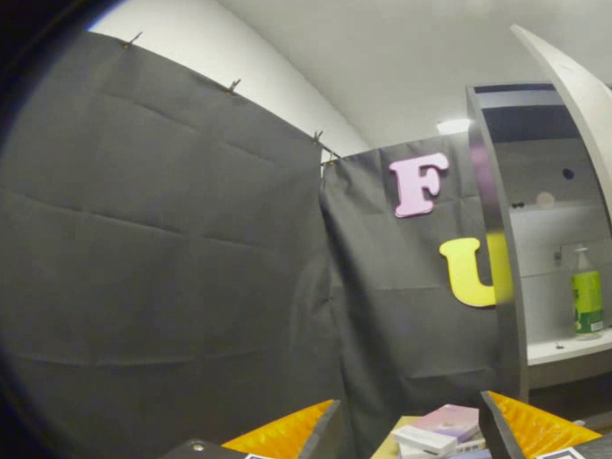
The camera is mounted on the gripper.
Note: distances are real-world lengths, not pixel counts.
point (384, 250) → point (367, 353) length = 52.5 cm
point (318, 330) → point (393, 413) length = 52.3 cm
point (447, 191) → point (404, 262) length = 44.9 cm
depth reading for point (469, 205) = 113.3 cm
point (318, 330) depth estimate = 111.4 cm
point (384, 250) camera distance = 124.3 cm
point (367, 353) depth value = 107.9 cm
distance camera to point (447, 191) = 121.9 cm
